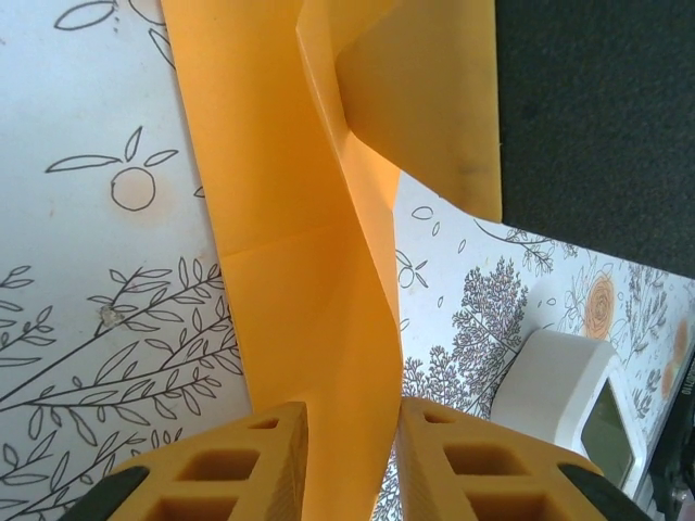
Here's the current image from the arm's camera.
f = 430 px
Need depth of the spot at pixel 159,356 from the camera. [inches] Roughly 3.4 in from the viewpoint.
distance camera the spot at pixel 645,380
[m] 0.294 m.
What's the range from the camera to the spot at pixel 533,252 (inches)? Estimated at 7.1 in.
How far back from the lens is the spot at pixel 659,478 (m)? Somewhere near 0.327 m.
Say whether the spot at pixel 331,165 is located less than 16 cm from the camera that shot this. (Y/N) Y
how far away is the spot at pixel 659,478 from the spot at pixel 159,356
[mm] 399 mm or so.
